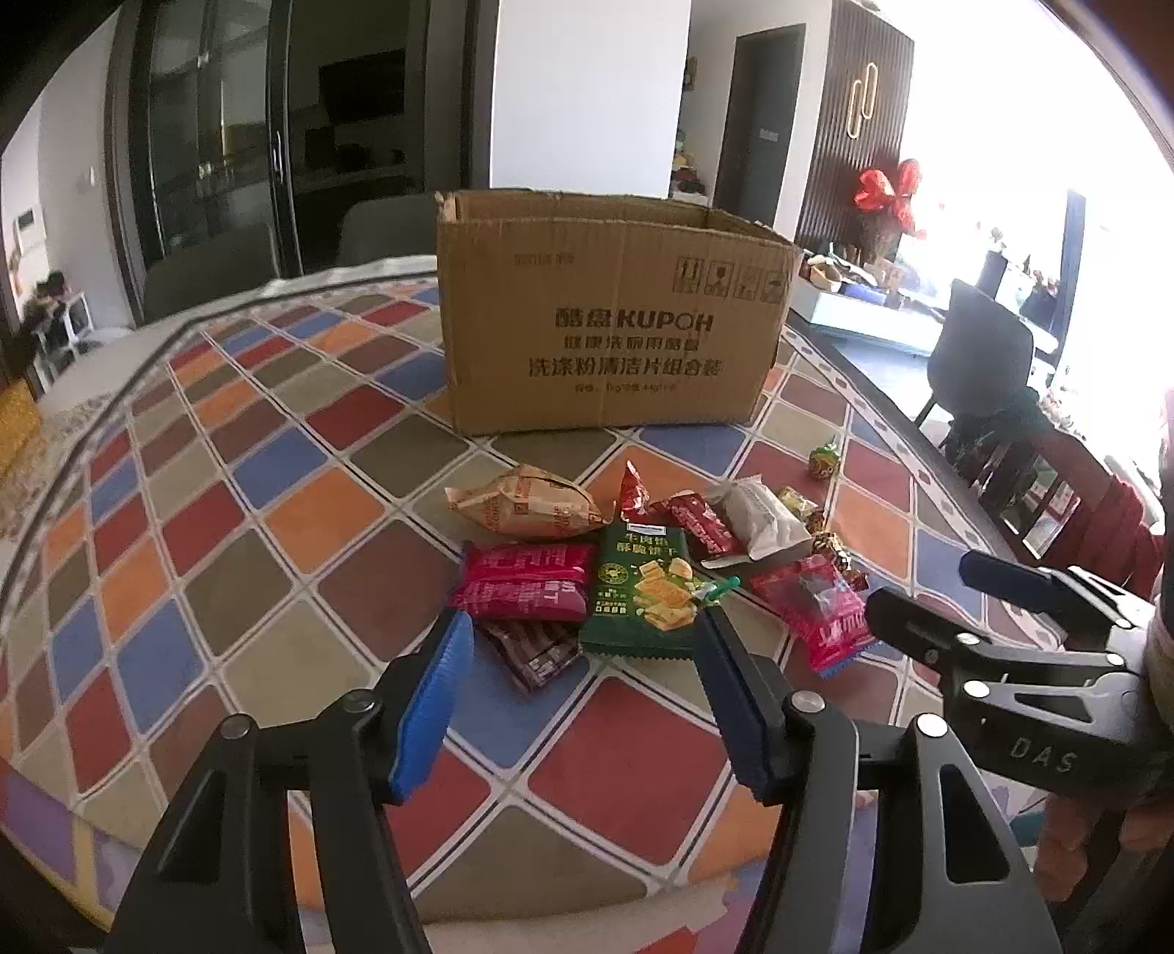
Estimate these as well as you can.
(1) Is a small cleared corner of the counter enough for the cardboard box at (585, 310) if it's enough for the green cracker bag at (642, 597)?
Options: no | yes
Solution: no
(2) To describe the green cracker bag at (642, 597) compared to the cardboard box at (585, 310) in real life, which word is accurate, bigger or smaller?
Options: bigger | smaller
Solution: smaller
